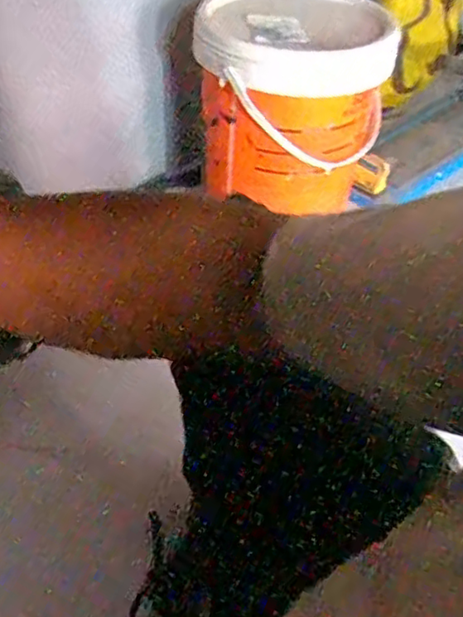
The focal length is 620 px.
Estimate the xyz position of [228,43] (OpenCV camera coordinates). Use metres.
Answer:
(-0.004, -0.371, 0.846)

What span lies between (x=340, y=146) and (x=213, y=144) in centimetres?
20.4

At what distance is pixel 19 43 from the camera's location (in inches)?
39.81

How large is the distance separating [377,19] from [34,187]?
0.702 meters

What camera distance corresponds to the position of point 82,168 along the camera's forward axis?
46.42 inches

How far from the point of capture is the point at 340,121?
36.36 inches

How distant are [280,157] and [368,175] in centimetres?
27.0

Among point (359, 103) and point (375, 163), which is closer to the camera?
point (359, 103)

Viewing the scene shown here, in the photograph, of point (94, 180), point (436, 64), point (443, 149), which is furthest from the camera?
point (443, 149)

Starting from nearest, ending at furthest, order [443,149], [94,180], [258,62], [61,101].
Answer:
[258,62], [61,101], [94,180], [443,149]

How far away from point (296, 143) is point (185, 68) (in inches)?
8.03

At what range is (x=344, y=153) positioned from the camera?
39.66 inches

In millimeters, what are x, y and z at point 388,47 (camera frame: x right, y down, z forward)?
(236, -392, 921)

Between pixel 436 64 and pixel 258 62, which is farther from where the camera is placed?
pixel 436 64

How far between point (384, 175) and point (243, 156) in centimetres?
31.8

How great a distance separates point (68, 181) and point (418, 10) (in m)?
0.895

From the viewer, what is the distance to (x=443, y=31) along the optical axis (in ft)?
4.343

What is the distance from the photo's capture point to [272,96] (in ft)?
2.868

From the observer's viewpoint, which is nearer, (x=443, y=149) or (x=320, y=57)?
(x=320, y=57)

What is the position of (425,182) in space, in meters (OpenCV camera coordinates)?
(0.380, -0.249, 1.232)

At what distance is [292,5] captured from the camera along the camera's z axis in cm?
102.1

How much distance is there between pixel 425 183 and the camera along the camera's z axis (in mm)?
1235

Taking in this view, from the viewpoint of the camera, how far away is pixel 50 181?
1.202m
